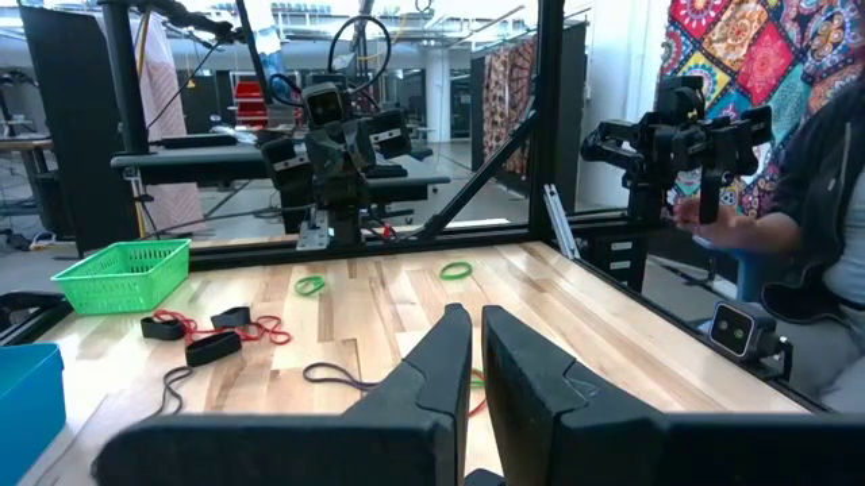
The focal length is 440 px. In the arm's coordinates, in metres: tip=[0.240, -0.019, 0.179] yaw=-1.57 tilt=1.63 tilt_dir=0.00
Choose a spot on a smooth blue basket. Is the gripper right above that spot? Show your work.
Smooth blue basket: pixel (31, 382)
Spot straight below the gripper: below the image
Gap right in the image ≈ -0.312 m
Gap up in the image ≈ 0.174 m
Image right, in the arm's axes = (cos(yaw), sin(yaw)) = (cos(-1.57), sin(-1.57)) = (0.001, -1.000)
Image up, in the arm's axes = (-sin(yaw), cos(yaw)) = (1.000, 0.001)
Move = gap right * image right + gap up * image up = -0.312 * (0.001, -1.000) + 0.174 * (1.000, 0.001) = (0.174, 0.312) m
Goal = tip + move = (0.240, -0.019) + (0.174, 0.312) = (0.414, 0.293) m
Distance to move = sqrt(0.174^2 + 0.312^2) = 0.357 m
Lined up (within 0.02 m)? 0.357 >= 0.02, so no
